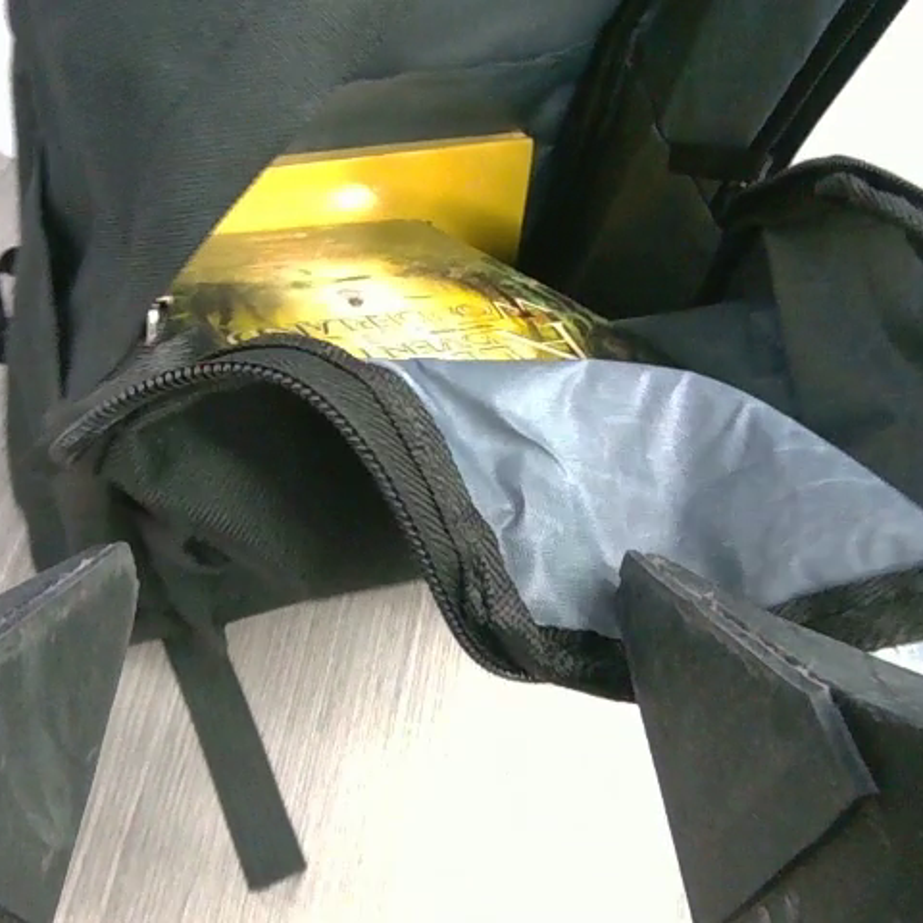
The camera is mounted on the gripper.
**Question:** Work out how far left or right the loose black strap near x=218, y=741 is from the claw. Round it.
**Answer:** left by 3 inches

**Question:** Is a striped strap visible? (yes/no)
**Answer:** no

